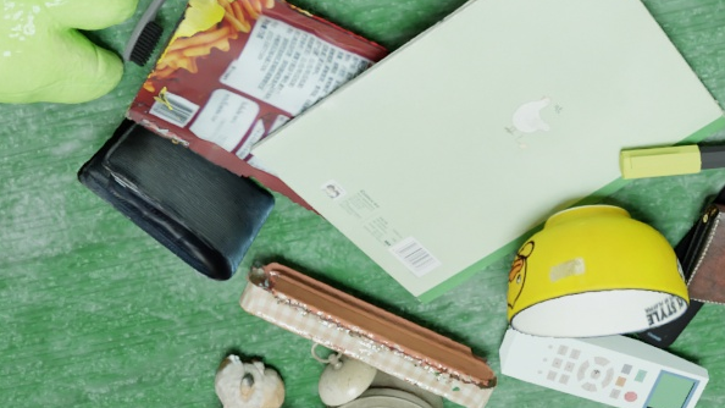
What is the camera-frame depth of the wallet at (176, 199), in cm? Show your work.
Edge pixels: (97, 150), (252, 244)
Real size across the line of sight: about 11.7 cm
Size in pixels = sqrt((252 - 97)^2 + (244 - 150)^2) = 181 px
Focal length: about 1120 px
Depth = focal length * real size / size in pixels = 1120 * 11.7 / 181 = 72.4 cm
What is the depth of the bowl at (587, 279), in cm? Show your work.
Edge pixels: (507, 284), (687, 284)
Real size across the line of sight: about 11.8 cm
Size in pixels = 687 - 507 = 180 px
Depth = focal length * real size / size in pixels = 1120 * 11.8 / 180 = 73.4 cm
